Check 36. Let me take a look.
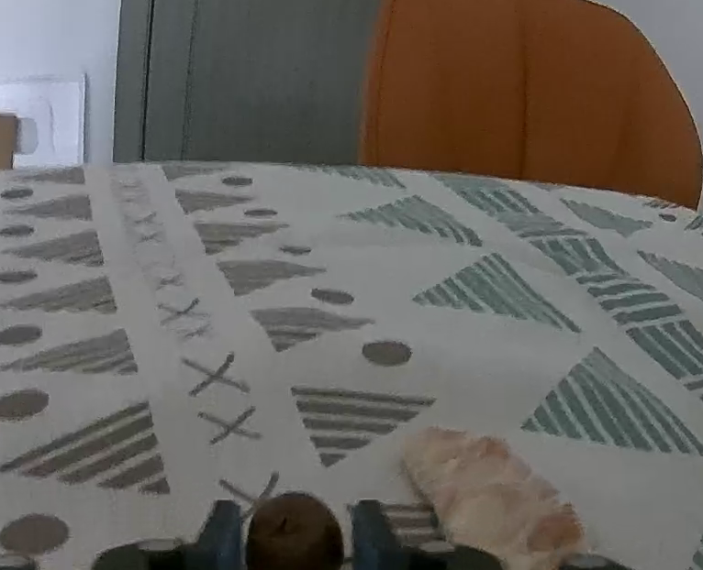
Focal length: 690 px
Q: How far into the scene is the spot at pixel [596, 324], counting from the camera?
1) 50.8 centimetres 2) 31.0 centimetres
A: 2)
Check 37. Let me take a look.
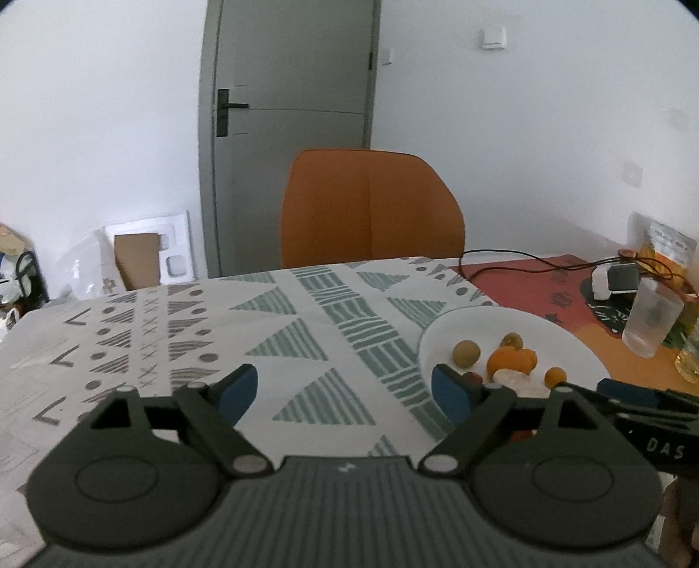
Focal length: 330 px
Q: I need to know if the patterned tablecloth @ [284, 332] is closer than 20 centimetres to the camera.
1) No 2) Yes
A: 1)
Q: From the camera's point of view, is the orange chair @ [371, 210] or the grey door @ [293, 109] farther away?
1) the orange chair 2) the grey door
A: 2)
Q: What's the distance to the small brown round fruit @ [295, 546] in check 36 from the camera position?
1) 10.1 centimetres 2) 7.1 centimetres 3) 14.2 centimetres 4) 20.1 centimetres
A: 3)
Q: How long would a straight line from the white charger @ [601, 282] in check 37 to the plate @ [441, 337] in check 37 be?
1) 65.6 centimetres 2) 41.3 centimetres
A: 2)
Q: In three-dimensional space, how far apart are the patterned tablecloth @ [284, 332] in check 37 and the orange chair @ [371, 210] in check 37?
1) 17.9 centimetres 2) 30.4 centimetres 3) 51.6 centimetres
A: 3)
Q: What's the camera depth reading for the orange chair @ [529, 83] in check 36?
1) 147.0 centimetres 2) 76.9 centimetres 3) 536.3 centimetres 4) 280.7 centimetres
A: 2)
